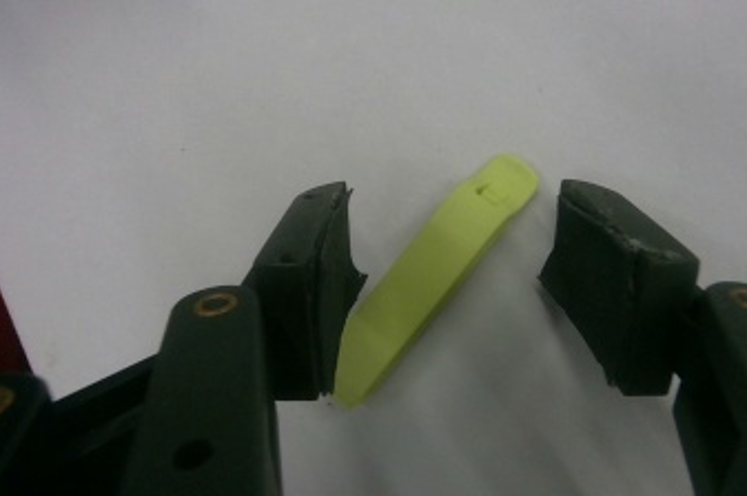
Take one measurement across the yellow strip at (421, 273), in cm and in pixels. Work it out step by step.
Actual size ~ 1.4 cm
Edges: (401, 257), (449, 296)
Size in pixels = sqrt((449 - 401)**2 + (296 - 257)**2) = 62 px
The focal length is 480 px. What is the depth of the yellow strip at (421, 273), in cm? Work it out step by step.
Depth = focal length * actual size / size in pixels = 480 * 1.4 / 62 = 10.8 cm
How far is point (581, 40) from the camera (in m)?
0.12
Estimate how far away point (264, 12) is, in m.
0.14
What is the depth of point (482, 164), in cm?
11.6
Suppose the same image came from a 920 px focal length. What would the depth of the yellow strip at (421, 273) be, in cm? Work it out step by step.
Depth = focal length * actual size / size in pixels = 920 * 1.4 / 62 = 20.8 cm
